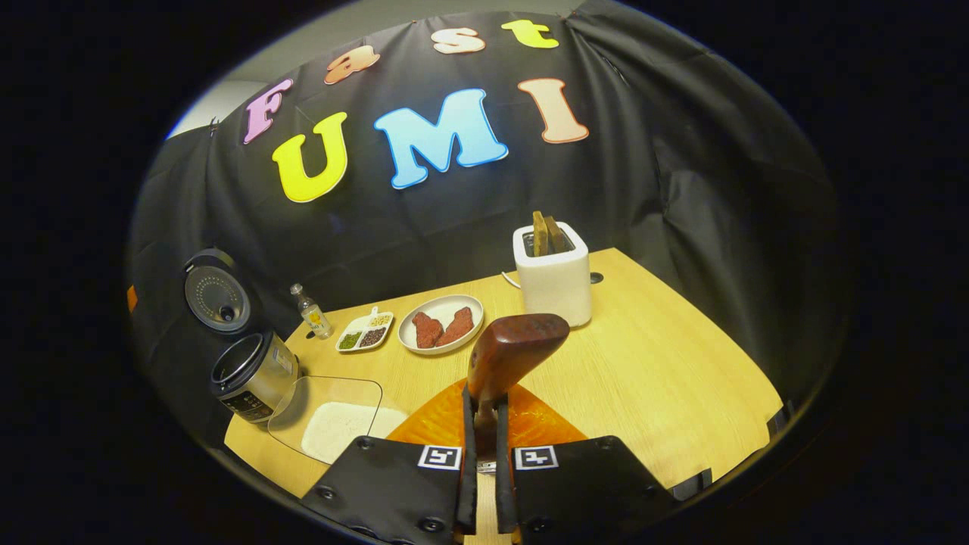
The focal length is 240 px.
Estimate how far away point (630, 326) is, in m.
0.37
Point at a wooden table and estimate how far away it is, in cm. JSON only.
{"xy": [666, 378], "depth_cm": 24.6}
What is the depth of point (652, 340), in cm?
32.3
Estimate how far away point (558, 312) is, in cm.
39.9
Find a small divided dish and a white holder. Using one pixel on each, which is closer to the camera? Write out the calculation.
Small divided dish: at (364, 337), depth ≈ 53.4 cm
White holder: at (553, 277), depth ≈ 36.3 cm
Depths: 36.3 < 53.4
Closer to the camera: white holder
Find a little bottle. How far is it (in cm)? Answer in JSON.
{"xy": [311, 310], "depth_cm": 54.8}
